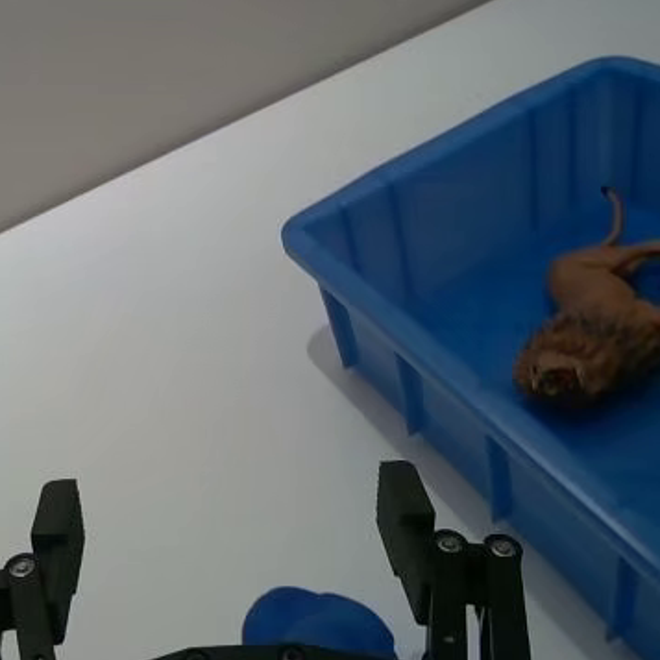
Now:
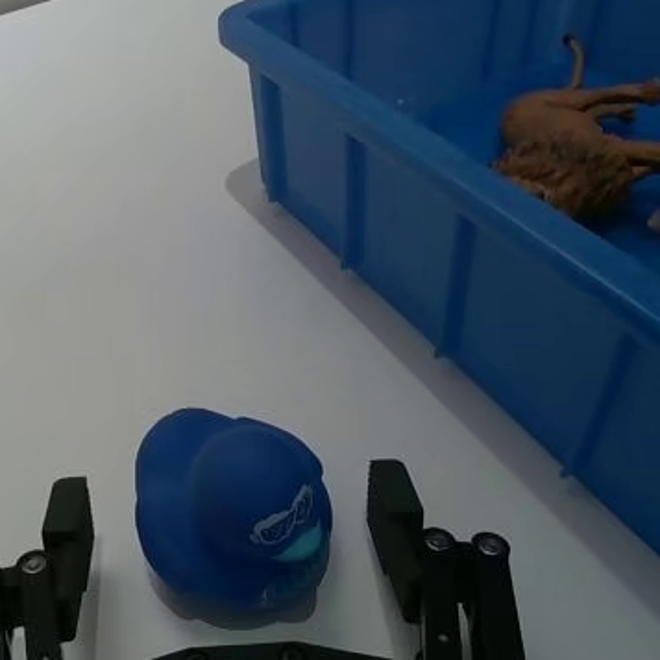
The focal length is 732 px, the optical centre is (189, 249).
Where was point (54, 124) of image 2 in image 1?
[159, 296]
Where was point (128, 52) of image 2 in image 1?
[216, 216]
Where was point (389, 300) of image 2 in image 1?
[452, 463]
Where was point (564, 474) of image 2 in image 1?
[610, 636]
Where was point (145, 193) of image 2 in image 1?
[239, 362]
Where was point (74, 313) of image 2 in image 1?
[188, 484]
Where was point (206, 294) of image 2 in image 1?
[295, 462]
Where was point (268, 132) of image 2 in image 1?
[335, 317]
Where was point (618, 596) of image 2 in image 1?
out of view
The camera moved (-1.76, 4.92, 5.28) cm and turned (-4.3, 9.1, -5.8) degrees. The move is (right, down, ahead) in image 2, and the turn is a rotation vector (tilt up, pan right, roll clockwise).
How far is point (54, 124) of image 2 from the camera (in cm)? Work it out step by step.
Same point in image 1: (159, 296)
Lens distortion: small
With the camera's turn undone = (159, 296) rotated by (4.3, -9.1, 5.8) degrees = (39, 232)
Parallax in y = 232 − 124 = 108 px
Pixels from centre = 232 − 249 = -17 px
Depth = (focal length × move down − pixels from centre × move ahead) / parallax = (732 × 4.92 − (-17) × 5.28) / 108 = (3601.44 − (-89.76)) / 108 = 3691.2 / 108 = 34.2 cm
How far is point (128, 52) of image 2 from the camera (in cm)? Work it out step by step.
Same point in image 1: (216, 216)
Lens distortion: small
With the camera's turn undone = (216, 216) rotated by (4.3, -9.1, 5.8) degrees = (105, 157)
Parallax in y = 157 − 52 = 105 px
Pixels from centre = 157 − 249 = -92 px
Depth = (focal length × move down − pixels from centre × move ahead) / parallax = (732 × 4.92 − (-92) × 5.28) / 105 = (3601.44 − (-485.76)) / 105 = 4087.2 / 105 = 38.9 cm
